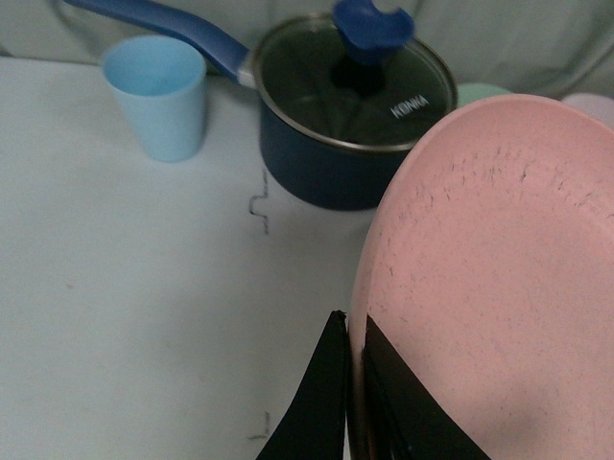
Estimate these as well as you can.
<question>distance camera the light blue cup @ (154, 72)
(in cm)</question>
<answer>32.6 cm</answer>
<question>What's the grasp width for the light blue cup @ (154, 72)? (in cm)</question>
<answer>7.0 cm</answer>
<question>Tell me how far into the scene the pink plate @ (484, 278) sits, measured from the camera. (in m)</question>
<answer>0.141 m</answer>
